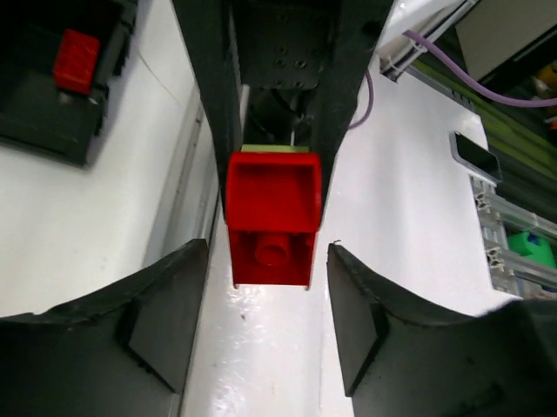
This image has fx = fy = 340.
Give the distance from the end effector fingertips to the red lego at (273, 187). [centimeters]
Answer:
3.4 cm
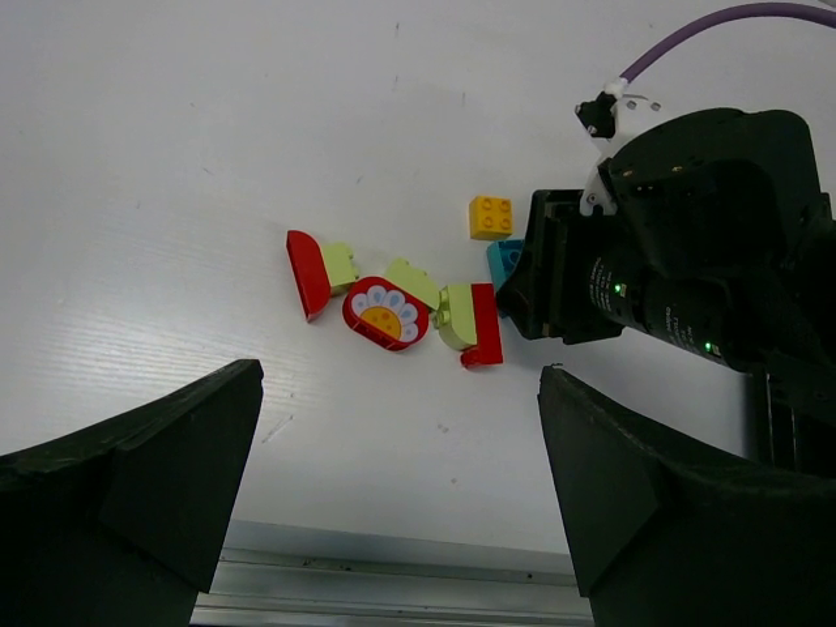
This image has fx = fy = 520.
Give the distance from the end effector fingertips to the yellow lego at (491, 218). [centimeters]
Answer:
30.0 cm
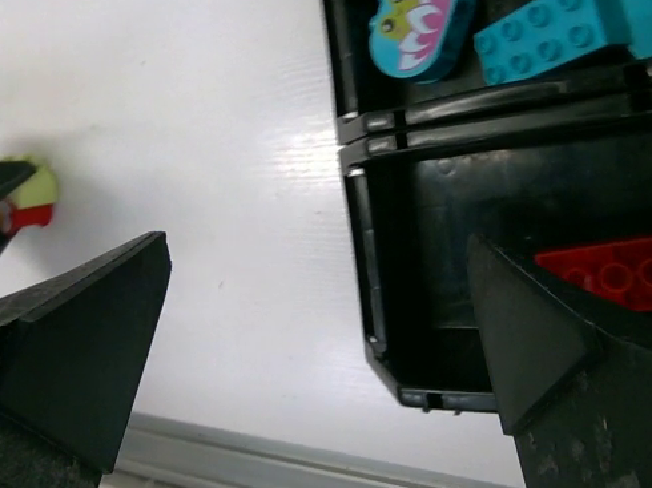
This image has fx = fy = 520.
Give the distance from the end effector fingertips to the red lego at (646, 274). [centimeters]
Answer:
16.1 cm
